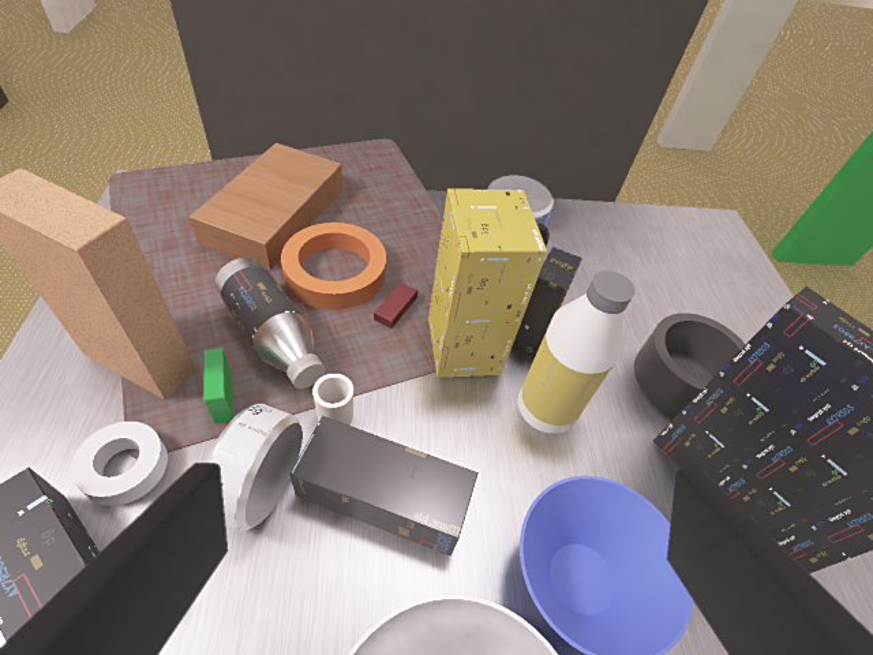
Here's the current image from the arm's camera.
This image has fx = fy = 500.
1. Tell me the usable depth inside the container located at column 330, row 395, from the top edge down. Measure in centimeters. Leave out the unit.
3.8
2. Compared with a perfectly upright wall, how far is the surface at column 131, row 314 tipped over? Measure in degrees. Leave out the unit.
0
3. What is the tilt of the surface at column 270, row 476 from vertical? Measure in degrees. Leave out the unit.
0
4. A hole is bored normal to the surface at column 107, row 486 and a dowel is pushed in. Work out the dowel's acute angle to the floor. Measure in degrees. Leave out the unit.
90
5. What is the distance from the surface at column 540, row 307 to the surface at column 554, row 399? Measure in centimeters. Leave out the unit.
9.0
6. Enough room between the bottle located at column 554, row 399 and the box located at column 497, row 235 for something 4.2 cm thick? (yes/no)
no
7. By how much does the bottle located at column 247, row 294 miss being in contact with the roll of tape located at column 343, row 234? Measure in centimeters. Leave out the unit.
1.5
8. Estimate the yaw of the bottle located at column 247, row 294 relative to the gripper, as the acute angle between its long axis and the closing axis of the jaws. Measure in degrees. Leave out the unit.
51
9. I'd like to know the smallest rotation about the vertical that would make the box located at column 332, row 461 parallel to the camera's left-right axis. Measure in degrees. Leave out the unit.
19
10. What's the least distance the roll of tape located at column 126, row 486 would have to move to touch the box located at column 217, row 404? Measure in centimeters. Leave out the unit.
4.0
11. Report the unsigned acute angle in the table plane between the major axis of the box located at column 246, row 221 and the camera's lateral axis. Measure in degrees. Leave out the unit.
69
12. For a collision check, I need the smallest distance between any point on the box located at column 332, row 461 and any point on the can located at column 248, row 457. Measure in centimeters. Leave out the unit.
0.9
